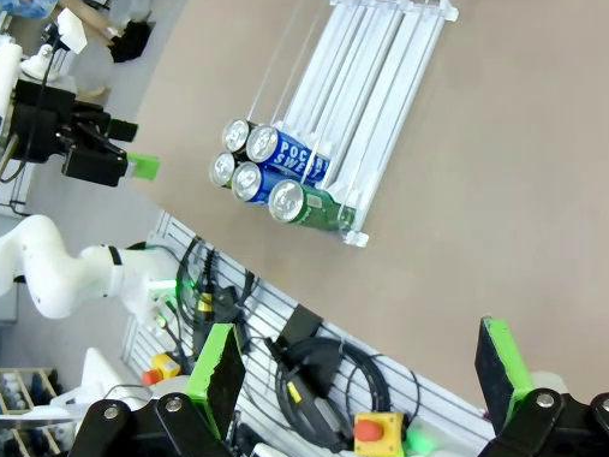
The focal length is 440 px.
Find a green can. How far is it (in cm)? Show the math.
Position in the image: (293, 202)
Edge pixels: (307, 225), (316, 189)
Size in pixels = sqrt((316 - 307)^2 + (225 - 189)^2) = 37 px
Actual size: about 4.6 cm
Depth = focal length * actual size / size in pixels = 440 * 4.6 / 37 = 54.7 cm
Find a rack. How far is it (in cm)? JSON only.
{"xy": [347, 108], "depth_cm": 66.8}
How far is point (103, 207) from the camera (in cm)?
260.6
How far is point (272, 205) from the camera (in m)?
0.53
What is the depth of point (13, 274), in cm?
66.2
